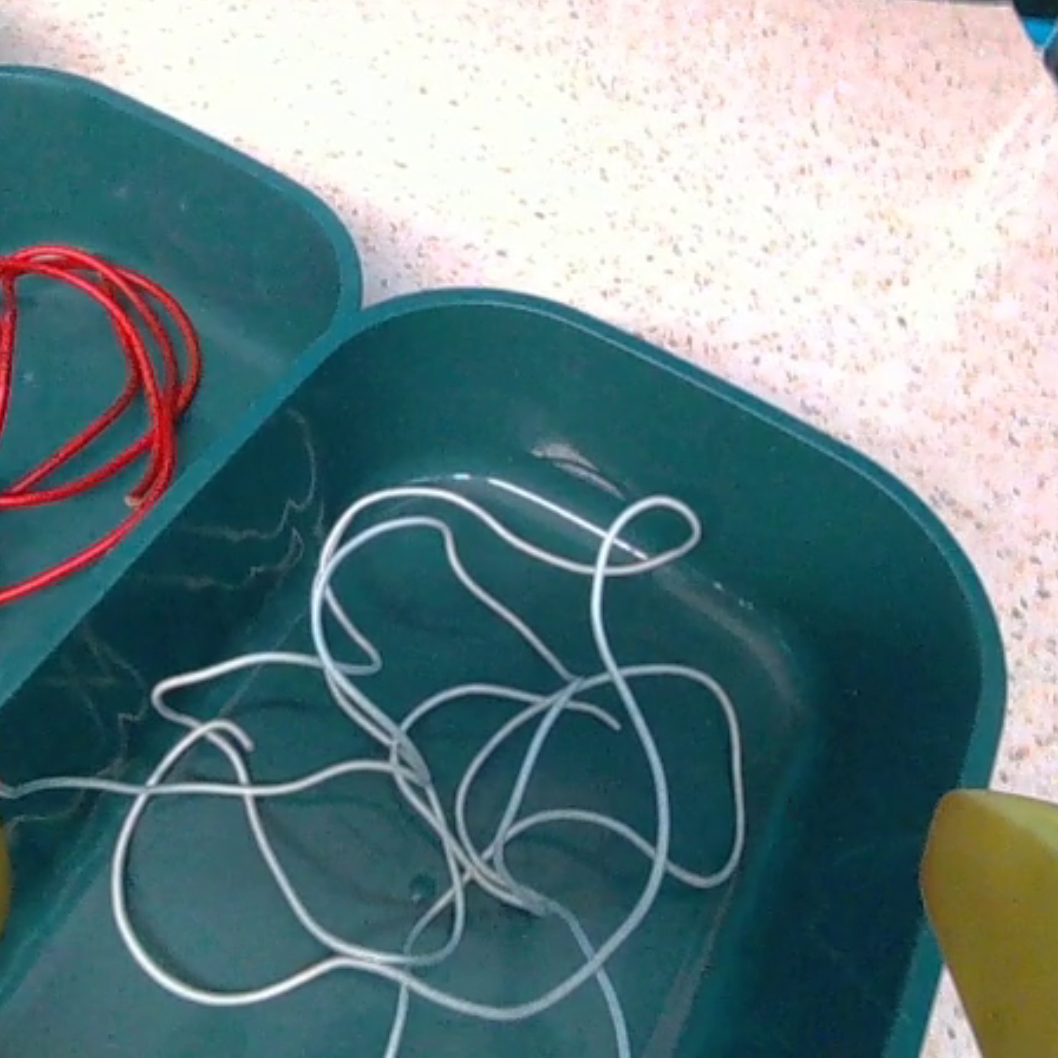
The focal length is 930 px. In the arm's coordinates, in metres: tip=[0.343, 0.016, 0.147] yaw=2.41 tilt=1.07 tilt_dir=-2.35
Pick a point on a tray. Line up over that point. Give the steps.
Tray: pixel (827, 598)
Spot straight below the gripper: (417, 999)
Gap right in the image ≈ 0.100 m
Gap up in the image ≈ 0.087 m
Image right, in the arm's axes = (cos(yaw), sin(yaw)) = (cos(2.41), sin(2.41)) = (-0.744, 0.668)
Image up, in the arm's axes = (-sin(yaw), cos(yaw)) = (-0.668, -0.744)
Move = gap right × image right + gap up × image up = 0.100 × (-0.744, 0.668) + 0.087 × (-0.668, -0.744) = (-0.133, 0.002) m
Target = tip + move = (0.343, 0.016) + (-0.133, 0.002) = (0.210, 0.018) m
Distance to move = √((-0.133)² + 0.002²) = 0.133 m
Lined up before the move (within 0.02 m)? 0.133 ≥ 0.02, so no
